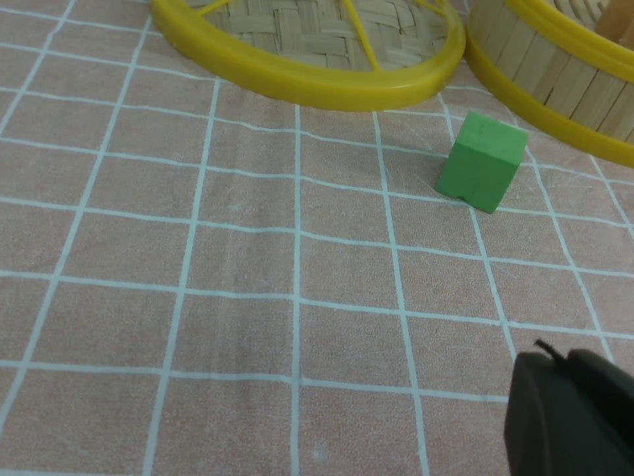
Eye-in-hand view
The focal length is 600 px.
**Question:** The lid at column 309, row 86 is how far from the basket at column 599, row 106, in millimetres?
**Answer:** 179 mm

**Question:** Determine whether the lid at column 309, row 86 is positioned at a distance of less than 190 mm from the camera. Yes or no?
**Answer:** no

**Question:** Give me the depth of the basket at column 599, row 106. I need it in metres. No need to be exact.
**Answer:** 0.37 m

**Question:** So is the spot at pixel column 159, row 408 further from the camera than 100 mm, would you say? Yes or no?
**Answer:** yes

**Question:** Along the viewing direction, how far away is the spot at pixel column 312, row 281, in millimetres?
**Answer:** 268 mm

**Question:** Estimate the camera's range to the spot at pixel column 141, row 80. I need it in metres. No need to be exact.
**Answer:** 0.35 m

